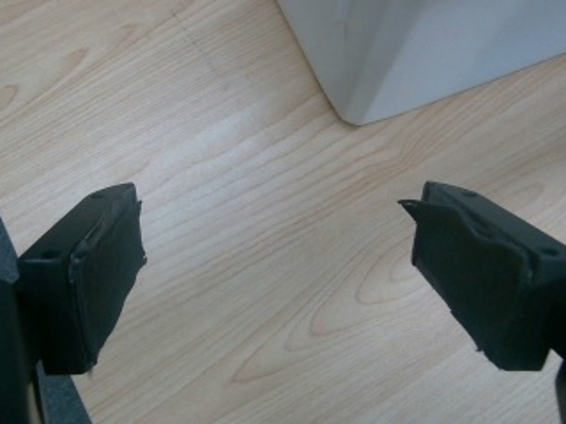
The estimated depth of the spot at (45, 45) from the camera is 24.8 centimetres.
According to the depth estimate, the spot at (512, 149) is 24.0 centimetres from the camera.
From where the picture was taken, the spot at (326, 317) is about 20.8 centimetres away.
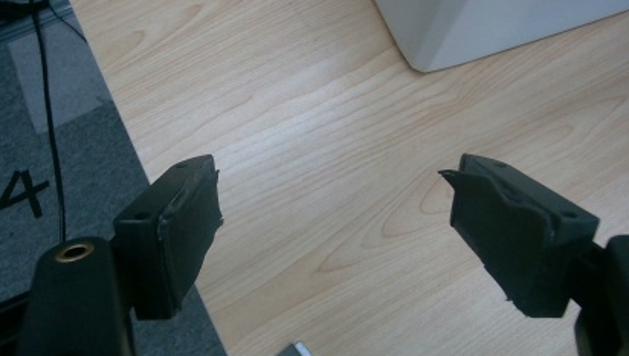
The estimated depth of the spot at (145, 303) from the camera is 7.3 centimetres.
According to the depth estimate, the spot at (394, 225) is 21.8 centimetres from the camera.
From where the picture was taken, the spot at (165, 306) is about 7.4 centimetres away.
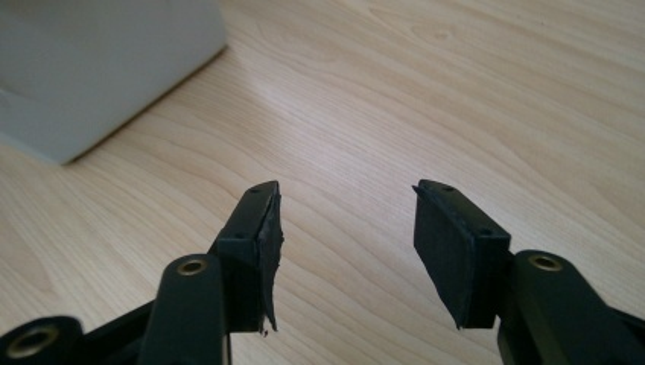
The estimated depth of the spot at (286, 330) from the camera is 17.3 centimetres.
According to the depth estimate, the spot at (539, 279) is 6.1 centimetres from the camera.
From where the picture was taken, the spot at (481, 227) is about 7.1 centimetres away.
